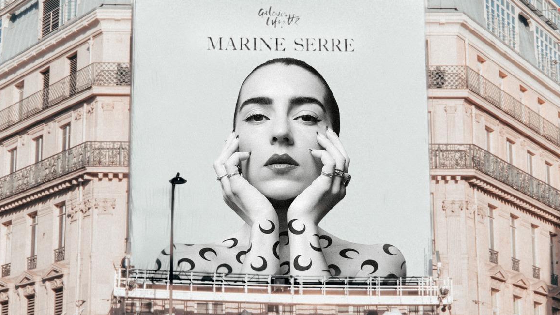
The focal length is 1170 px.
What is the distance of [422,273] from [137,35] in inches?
567

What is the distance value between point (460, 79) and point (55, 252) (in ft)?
57.6

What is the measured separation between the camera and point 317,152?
44844 millimetres

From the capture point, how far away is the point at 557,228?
5292 centimetres

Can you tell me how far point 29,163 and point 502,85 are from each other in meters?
20.6

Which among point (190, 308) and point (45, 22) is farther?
point (45, 22)

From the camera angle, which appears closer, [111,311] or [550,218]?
[111,311]

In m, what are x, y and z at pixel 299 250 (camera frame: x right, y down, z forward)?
(0.74, 3.46, 43.64)

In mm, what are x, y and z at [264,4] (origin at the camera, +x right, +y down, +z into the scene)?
(-634, -6063, 46788)

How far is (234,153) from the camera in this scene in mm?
44767

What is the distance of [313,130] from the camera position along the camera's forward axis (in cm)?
4530

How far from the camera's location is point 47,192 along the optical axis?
1867 inches

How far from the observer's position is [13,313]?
47.9 meters

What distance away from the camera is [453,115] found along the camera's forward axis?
154 ft

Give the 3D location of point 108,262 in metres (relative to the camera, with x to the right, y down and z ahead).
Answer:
(-6.47, 3.99, 44.25)

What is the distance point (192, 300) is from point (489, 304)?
11.9 m

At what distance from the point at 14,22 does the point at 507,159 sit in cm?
2317

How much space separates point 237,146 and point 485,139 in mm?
10776

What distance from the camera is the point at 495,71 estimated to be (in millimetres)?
50636

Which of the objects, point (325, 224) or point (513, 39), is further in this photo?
point (513, 39)

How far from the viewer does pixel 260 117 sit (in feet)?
148
